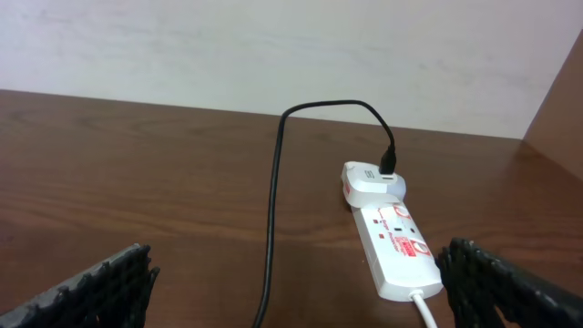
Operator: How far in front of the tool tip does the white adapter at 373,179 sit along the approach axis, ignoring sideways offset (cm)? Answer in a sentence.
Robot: The remaining forward travel before the fingers are even with the white adapter at 373,179 is 22.9 centimeters.
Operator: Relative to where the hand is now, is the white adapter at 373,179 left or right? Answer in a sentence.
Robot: With the gripper as reference, the white adapter at 373,179 sits to the right.
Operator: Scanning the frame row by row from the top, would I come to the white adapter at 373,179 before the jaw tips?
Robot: Yes.
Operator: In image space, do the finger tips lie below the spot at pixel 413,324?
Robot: No.
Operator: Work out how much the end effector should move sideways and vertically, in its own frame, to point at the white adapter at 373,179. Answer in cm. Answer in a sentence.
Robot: The alignment correction needed for the white adapter at 373,179 in the end effector's frame is 9.5 centimeters right and 8.6 centimeters down.
